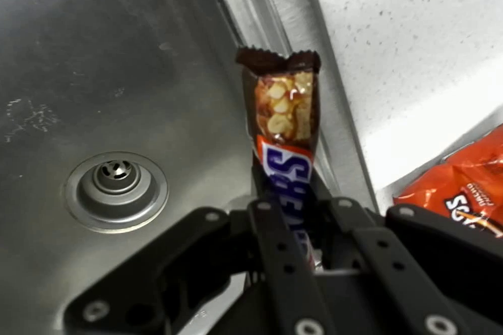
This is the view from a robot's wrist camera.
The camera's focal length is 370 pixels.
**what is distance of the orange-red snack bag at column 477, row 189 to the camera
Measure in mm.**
It's roughly 322 mm from the lens.

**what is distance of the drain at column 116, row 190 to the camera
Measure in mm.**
It's roughly 447 mm from the lens.

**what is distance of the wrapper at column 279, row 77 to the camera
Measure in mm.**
It's roughly 133 mm from the lens.

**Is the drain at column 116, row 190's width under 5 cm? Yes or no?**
no

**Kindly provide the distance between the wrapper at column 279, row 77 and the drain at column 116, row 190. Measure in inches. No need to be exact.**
14 in or so.

